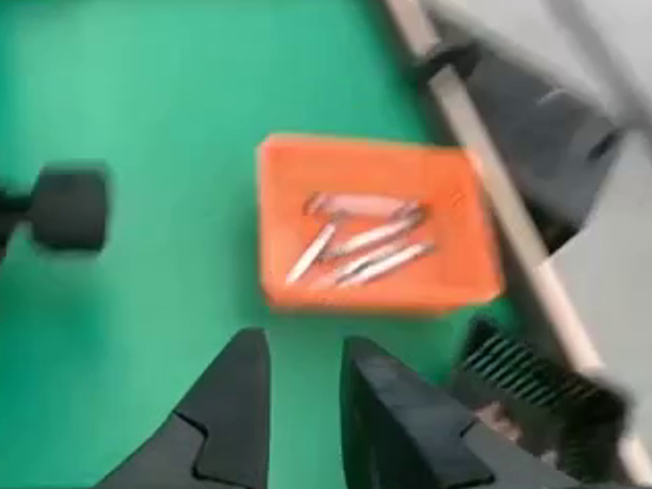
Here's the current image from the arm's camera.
The estimated depth of the spot at pixel (585, 159) from the camera is 1.000 m.
The straight-line distance between the spot at pixel (309, 212) and the spot at pixel (196, 214) is 0.083 m.
From the lens, the spot at pixel (134, 432) is about 0.404 m away.
The distance between the lens and the spot at pixel (241, 157) is 0.514 m.
The camera depth at the spot at pixel (196, 214) is 0.480 m.
The front-to-back separation from the spot at pixel (437, 448) back to the spot at pixel (554, 346) is 0.426 m.
The spot at pixel (585, 159) and the spot at pixel (241, 157) sit about 0.652 m from each other.
Measured from the camera, the spot at pixel (309, 212) is 0.496 m away.
